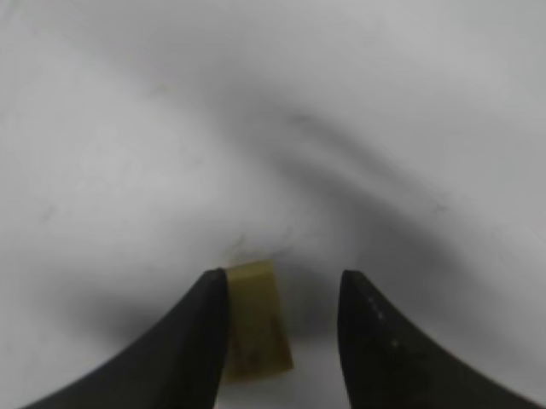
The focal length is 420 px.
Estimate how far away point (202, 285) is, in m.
0.105
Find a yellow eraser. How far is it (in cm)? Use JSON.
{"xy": [255, 319], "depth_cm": 12.4}
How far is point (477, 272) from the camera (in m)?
0.140
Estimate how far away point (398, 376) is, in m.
0.070
